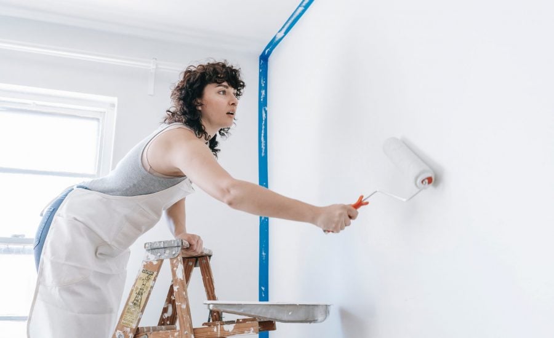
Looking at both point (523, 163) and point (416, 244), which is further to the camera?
point (416, 244)

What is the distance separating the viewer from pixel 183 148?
1241mm

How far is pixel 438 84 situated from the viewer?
1.11 metres

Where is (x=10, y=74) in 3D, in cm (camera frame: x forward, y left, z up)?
(204, 115, 41)

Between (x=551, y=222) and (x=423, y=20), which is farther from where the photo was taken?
(x=423, y=20)

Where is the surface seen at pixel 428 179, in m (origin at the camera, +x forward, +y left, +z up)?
(1.07, -0.34, -0.02)

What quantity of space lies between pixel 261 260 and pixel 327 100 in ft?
2.79

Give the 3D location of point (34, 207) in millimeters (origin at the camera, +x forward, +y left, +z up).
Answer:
(2031, 1043, -165)

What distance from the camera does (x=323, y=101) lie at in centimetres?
170

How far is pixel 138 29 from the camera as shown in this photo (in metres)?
2.21

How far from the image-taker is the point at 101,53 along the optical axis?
6.85ft

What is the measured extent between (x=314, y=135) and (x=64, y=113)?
1.19 metres

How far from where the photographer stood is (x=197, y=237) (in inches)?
60.9

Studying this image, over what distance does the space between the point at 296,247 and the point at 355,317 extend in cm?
51

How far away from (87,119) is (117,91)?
21cm

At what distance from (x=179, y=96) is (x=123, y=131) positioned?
26.0 inches

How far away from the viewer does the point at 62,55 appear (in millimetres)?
2070

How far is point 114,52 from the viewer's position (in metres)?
2.18

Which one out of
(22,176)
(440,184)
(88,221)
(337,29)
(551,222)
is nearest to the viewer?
(551,222)

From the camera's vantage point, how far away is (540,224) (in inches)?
32.3

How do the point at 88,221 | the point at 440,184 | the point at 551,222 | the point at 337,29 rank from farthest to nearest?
the point at 337,29
the point at 88,221
the point at 440,184
the point at 551,222

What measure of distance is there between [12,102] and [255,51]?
115 cm

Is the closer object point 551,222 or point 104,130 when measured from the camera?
point 551,222
